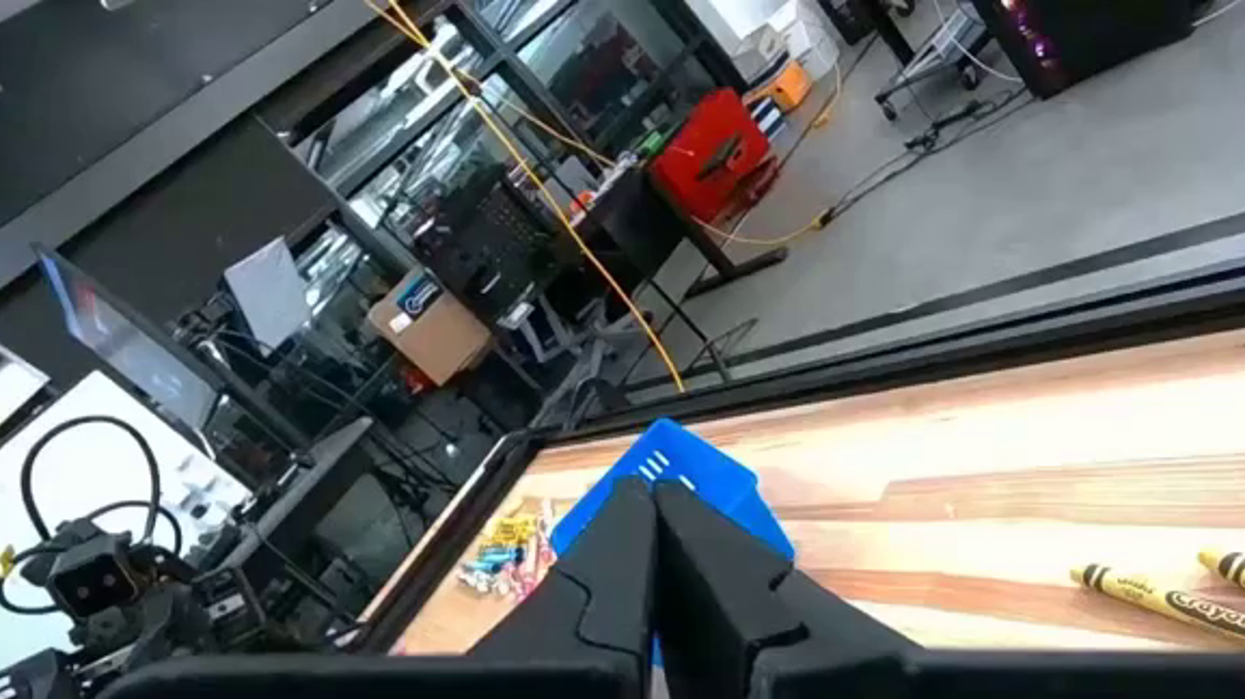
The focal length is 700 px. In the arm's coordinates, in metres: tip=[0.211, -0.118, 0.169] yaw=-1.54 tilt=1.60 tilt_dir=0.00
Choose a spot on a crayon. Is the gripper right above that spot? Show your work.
Crayon: pixel (1123, 585)
Spot straight below the gripper: below the image
Offset right in the image ≈ 0.064 m
Offset up in the image ≈ 0.103 m
Image right, in the arm's axes = (cos(yaw), sin(yaw)) = (cos(-1.54), sin(-1.54)) = (0.031, -1.000)
Image up, in the arm's axes = (-sin(yaw), cos(yaw)) = (1.000, 0.031)
Move = offset right × image right + offset up × image up = 0.064 × (0.031, -1.000) + 0.103 × (1.000, 0.031) = (0.105, -0.061) m
Target = tip + move = (0.211, -0.118) + (0.105, -0.061) = (0.316, -0.179) m
Distance to move = √(0.105² + (-0.061)²) = 0.121 m
Lined up (within 0.02 m)? 0.121 ≥ 0.02, so no
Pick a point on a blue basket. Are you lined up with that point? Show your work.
Blue basket: pixel (667, 456)
Spot straight below the gripper: below the image
Offset right in the image ≈ -0.069 m
Offset up in the image ≈ 0.342 m
Image right, in the arm's axes = (cos(yaw), sin(yaw)) = (cos(-1.54), sin(-1.54)) = (0.031, -1.000)
Image up, in the arm's axes = (-sin(yaw), cos(yaw)) = (1.000, 0.031)
Move = offset right × image right + offset up × image up = -0.069 × (0.031, -1.000) + 0.342 × (1.000, 0.031) = (0.340, 0.080) m
Target = tip + move = (0.211, -0.118) + (0.340, 0.080) = (0.551, -0.038) m
Distance to move = √(0.340² + 0.080²) = 0.349 m
Lined up (within 0.02 m)? 0.349 ≥ 0.02, so no
